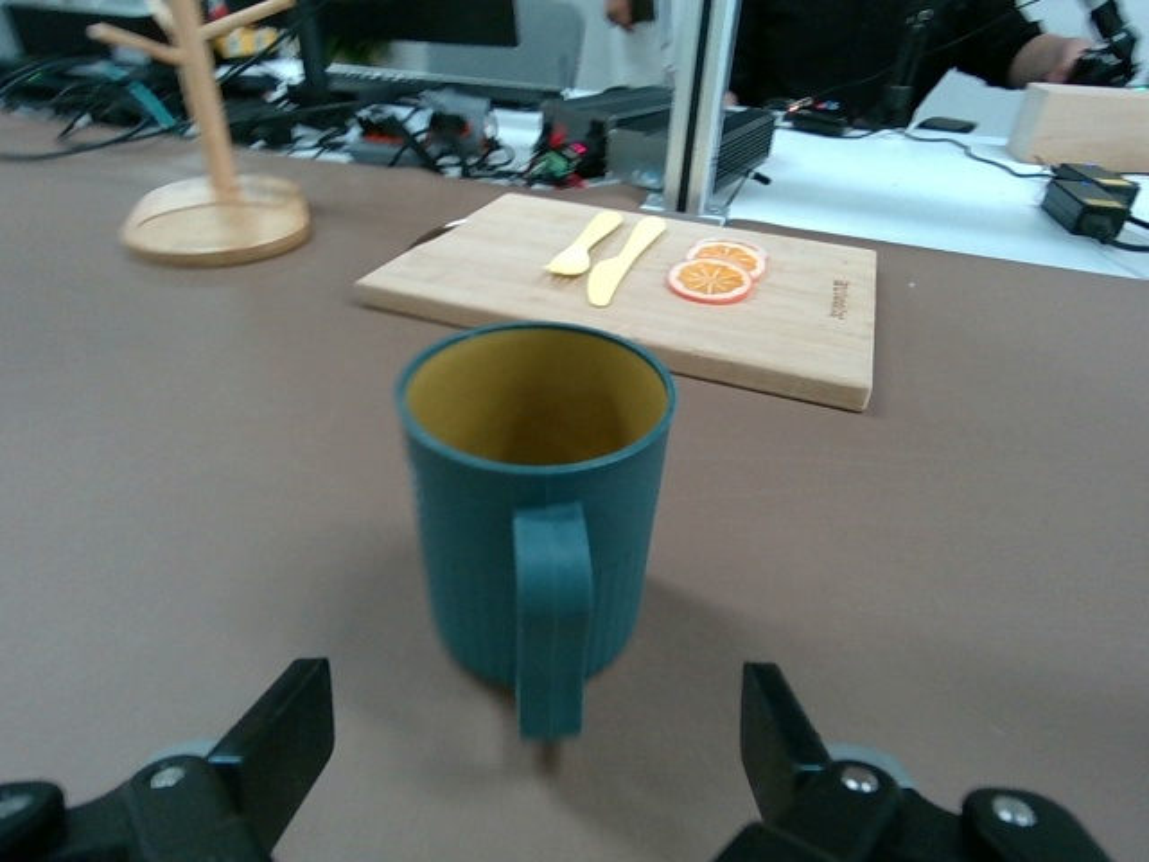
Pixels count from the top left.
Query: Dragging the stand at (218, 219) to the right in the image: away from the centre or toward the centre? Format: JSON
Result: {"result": "toward the centre"}
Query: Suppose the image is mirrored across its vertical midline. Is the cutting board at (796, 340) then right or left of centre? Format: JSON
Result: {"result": "left"}
